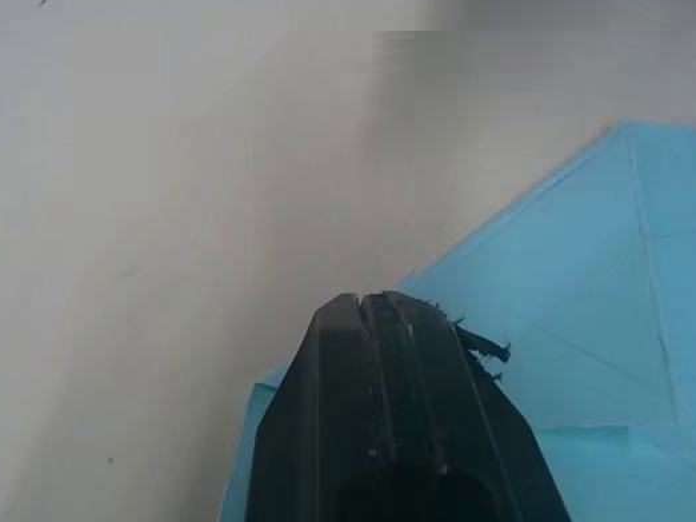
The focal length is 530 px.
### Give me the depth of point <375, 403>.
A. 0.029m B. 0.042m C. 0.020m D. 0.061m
D. 0.061m

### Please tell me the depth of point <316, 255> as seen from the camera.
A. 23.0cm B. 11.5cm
B. 11.5cm

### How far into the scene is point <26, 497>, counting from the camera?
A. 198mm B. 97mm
B. 97mm

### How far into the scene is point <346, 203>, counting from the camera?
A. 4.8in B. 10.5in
A. 4.8in

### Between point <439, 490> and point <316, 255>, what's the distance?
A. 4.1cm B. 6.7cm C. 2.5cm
B. 6.7cm

